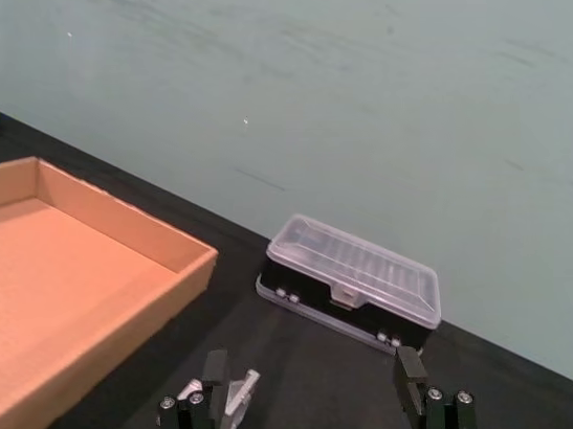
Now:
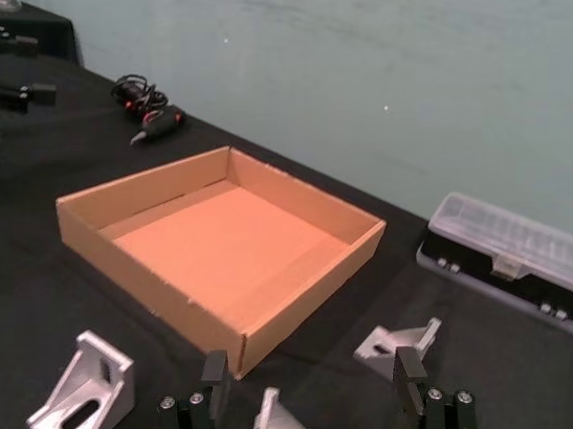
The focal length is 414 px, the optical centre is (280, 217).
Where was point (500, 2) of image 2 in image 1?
[349, 25]
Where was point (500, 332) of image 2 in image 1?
[336, 368]
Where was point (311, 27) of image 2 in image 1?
[166, 30]
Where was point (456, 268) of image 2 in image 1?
[295, 299]
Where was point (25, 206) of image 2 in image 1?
out of view
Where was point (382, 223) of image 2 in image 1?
[213, 251]
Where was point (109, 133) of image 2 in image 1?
out of view
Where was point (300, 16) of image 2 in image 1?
[154, 16]
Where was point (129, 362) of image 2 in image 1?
out of view
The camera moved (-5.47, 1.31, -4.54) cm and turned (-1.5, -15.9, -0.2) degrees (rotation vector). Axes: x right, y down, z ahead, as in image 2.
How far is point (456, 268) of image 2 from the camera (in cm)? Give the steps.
In image 1: (295, 299)
Lens distortion: small
With the camera's turn undone = (295, 299) rotated by (1.5, 15.9, 0.2) degrees = (414, 292)
Shift in x = 414 - 456 = -42 px
Pixels from centre = 414 - 280 = 134 px
Depth = (focal length * move right - pixels from centre * move ahead) / shift = (414 * (-5.47) - 134 * (-4.54)) / (-42) = (-2264.58 - (-608.36)) / (-42) = -1656.22 / (-42) = 39.4 cm
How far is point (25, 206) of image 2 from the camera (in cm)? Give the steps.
In image 1: out of view, so can't triangulate
Estimated depth: about 37.8 cm
